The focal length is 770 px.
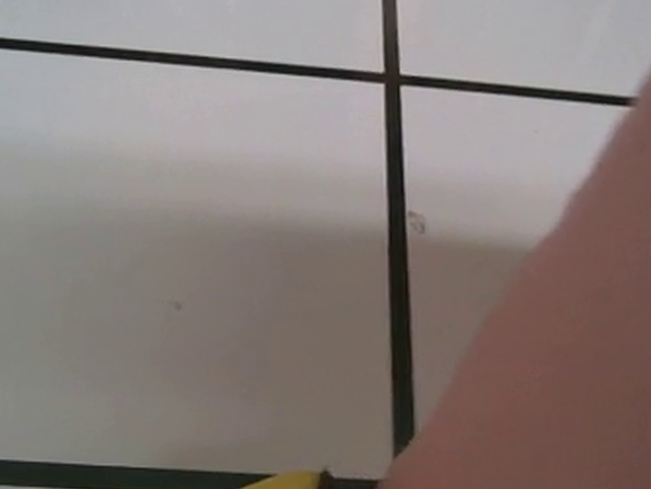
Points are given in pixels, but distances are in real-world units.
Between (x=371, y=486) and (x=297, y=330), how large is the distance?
0.102 feet

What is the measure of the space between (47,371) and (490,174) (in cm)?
9.7

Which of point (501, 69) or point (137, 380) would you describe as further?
point (501, 69)

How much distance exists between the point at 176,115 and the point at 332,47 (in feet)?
0.14

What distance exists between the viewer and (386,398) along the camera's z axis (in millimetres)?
132

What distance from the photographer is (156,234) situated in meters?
0.15

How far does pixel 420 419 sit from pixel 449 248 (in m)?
0.04

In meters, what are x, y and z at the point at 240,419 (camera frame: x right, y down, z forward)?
(-0.014, 0.029, 0.128)

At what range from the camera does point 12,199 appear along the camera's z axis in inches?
6.00

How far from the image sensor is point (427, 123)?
0.576ft

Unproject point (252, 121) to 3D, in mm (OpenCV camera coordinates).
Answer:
(-16, -27, 171)

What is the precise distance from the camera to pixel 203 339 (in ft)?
0.45

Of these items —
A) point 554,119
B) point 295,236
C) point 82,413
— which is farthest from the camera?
point 554,119

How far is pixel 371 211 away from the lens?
0.16 metres

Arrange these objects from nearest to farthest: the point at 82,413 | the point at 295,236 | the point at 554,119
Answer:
the point at 82,413 → the point at 295,236 → the point at 554,119

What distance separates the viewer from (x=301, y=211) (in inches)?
6.16

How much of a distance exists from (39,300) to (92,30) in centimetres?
7.8

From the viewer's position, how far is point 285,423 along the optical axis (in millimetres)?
128

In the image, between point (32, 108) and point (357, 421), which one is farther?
point (32, 108)

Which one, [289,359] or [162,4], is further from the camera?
[162,4]

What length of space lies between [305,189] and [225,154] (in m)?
0.02

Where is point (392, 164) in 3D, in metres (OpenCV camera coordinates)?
(0.015, -0.017, 0.167)

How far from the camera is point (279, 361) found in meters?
0.14
